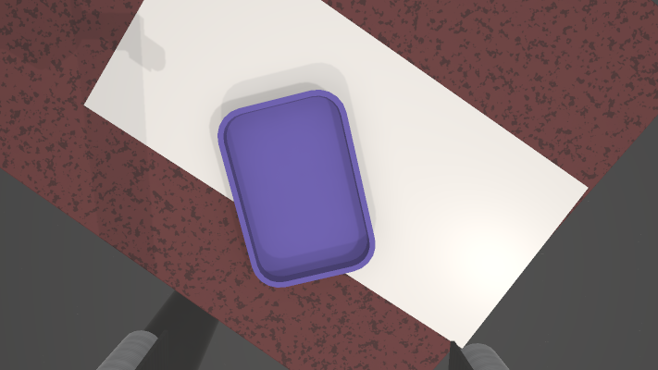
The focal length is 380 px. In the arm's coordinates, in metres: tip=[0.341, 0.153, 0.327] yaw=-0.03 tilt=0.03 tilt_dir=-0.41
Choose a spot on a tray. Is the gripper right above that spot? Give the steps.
Tray: pixel (297, 188)
Spot straight below the gripper: (305, 195)
Offset right in the image ≈ -0.008 m
Offset up in the image ≈ 0.008 m
Image right, in the arm's axes = (cos(yaw), sin(yaw)) = (cos(-0.03), sin(-0.03)) = (1.000, -0.030)
Image up, in the arm's axes = (-sin(yaw), cos(yaw)) = (0.030, 1.000)
Move = offset right × image right + offset up × image up = -0.008 × (1.000, -0.030) + 0.008 × (0.030, 1.000) = (-0.008, 0.008) m
New position = tip + move = (0.341, 0.153) + (-0.008, 0.008) = (0.333, 0.161) m
Distance to move = √((-0.008)² + 0.008²) = 0.011 m
Lined up (within 0.02 m)? 0.011 < 0.02, so yes
